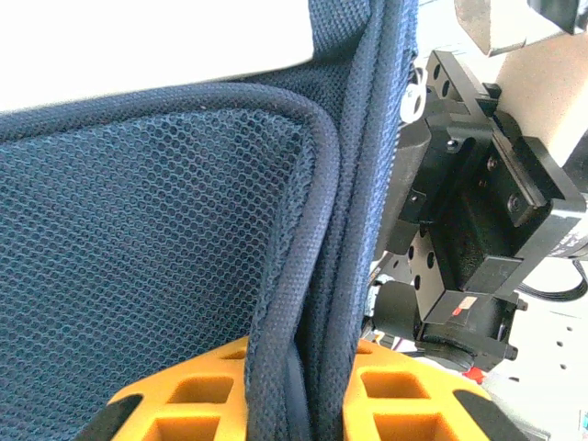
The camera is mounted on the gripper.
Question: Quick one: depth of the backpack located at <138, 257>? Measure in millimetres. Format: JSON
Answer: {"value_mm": 115}

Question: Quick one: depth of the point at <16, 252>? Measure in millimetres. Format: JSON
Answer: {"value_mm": 106}

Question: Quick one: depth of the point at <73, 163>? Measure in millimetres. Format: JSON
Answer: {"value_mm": 104}

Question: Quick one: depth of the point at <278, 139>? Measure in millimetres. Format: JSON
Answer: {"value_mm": 99}

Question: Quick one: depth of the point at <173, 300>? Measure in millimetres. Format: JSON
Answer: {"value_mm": 118}

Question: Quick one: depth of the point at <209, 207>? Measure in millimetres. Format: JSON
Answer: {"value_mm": 111}

